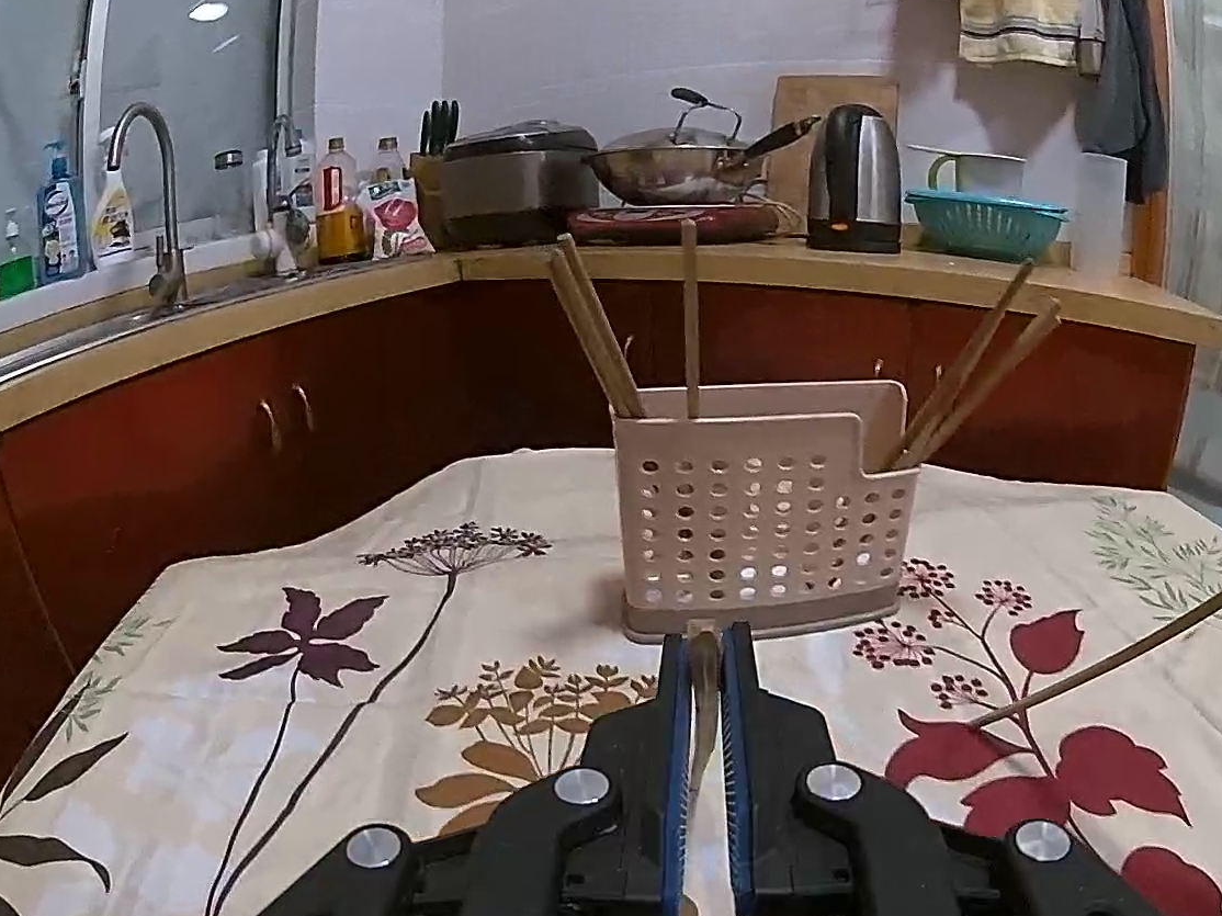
Horizontal position check: is the floral cloth at (408, 666) right or left of the pink perforated utensil holder at (749, 512) in the image?
=> Left.
In the camera image, is the pink perforated utensil holder at (749, 512) up or down from the floral cloth at (408, 666)?
=> Up.
Which side of the floral cloth at (408, 666) is the teal colander on in the image, left or right?
=> Right.
Judging by the photo, is the teal colander more to the left or more to the right than the sink tap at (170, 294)?
=> Right.
Which direction in the image, down or up, should the sink tap be moved toward the pink perforated utensil holder at (749, 512)?
=> Down.
Hey, can you tell me if the pink perforated utensil holder at (749, 512) is wider than 32 cm? Write 1 for yes and 0 for no.
=> 0
From the camera's view, compared with the sink tap, is the kettle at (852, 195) right or left?
=> Right.
